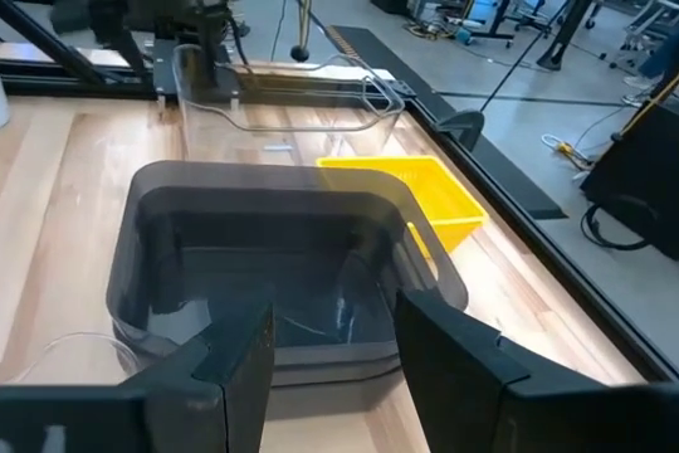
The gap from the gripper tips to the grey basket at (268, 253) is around 25 centimetres.
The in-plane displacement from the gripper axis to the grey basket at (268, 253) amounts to 4 centimetres to the left and 9 centimetres down.
